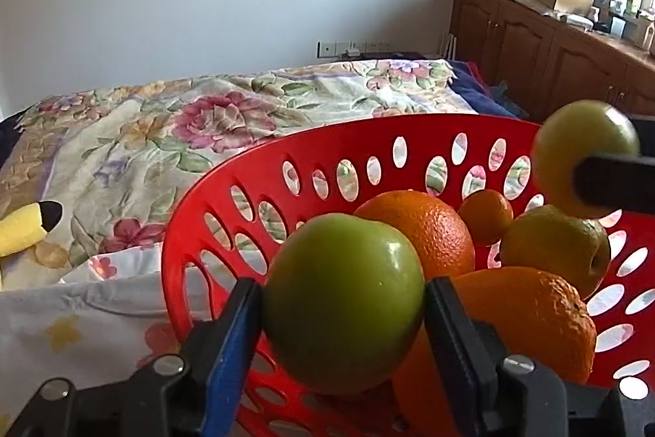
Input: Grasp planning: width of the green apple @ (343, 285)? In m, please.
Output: 0.043 m
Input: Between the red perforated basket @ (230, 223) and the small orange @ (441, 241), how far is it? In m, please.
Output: 0.103 m
